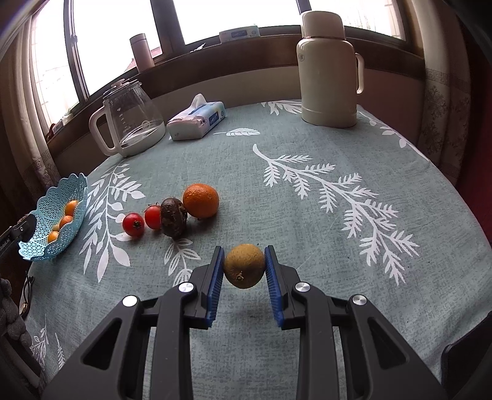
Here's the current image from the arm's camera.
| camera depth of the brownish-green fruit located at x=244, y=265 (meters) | 0.11 |
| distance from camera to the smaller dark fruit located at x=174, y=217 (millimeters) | 181 |
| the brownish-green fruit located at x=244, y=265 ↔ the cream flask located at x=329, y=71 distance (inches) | 14 |
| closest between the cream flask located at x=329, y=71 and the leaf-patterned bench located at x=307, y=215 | leaf-patterned bench |
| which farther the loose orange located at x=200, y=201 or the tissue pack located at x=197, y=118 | tissue pack |
